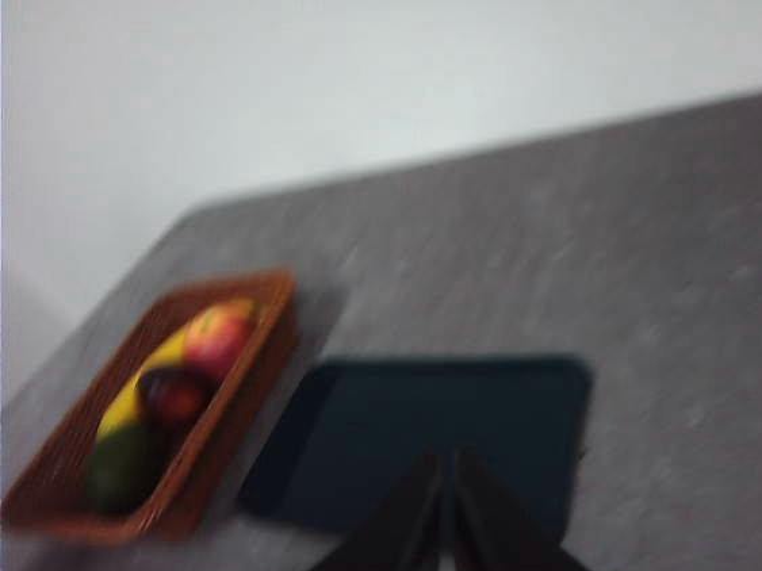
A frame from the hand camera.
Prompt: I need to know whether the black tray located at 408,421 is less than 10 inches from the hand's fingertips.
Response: No.

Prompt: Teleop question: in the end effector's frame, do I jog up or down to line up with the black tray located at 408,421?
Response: The gripper should go down.

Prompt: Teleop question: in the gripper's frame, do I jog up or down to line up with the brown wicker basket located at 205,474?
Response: The gripper should go down.

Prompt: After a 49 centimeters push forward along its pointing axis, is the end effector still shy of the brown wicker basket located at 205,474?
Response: No.

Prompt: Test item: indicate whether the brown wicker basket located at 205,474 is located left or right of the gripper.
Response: Left, that's it.

